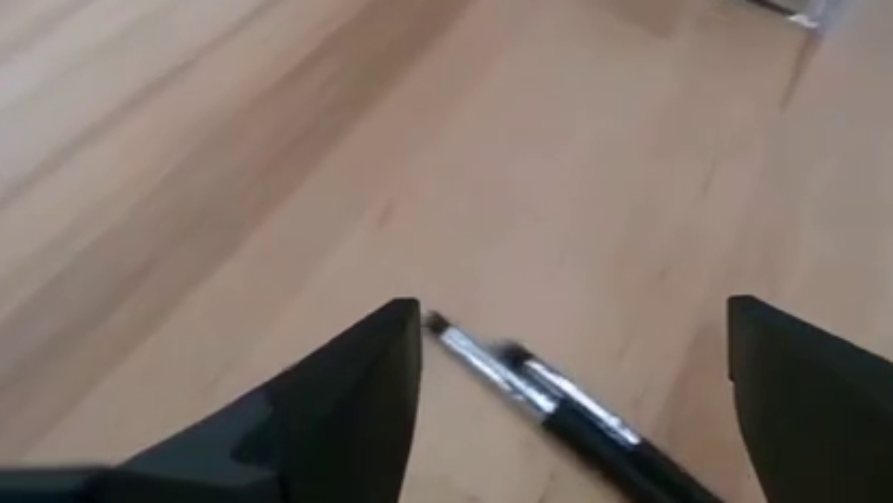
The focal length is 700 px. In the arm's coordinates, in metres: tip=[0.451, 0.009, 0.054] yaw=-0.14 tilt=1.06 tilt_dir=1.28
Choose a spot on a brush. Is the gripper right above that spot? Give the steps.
Brush: pixel (571, 423)
Spot straight below the gripper: (494, 465)
Gap right in the picture ≈ 0.018 m
Gap up in the picture ≈ 0.010 m
Picture right, in the arm's axes = (cos(yaw), sin(yaw)) = (cos(-0.14), sin(-0.14)) = (0.990, -0.140)
Picture up, in the arm's axes = (-sin(yaw), cos(yaw)) = (0.140, 0.990)
Move = gap right × picture right + gap up × picture up = 0.018 × (0.990, -0.140) + 0.010 × (0.140, 0.990) = (0.019, 0.007) m
New position = tip + move = (0.451, 0.009) + (0.019, 0.007) = (0.470, 0.016) m
Length of the move = √(0.019² + 0.007²) = 0.02025 m
Lined up (within 0.02 m)? 0.02025 ≥ 0.02, so no
